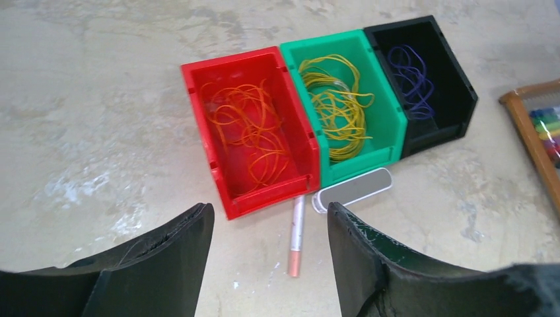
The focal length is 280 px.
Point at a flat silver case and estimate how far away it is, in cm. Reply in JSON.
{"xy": [352, 189], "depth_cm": 35.8}
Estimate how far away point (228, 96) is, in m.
0.375
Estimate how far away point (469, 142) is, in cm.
45.5
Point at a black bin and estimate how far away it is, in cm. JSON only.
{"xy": [462, 86], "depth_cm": 39.0}
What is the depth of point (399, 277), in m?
0.059
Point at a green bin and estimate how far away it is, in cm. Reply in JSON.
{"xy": [390, 141], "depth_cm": 37.4}
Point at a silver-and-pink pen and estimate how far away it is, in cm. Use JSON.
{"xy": [297, 234], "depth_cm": 35.9}
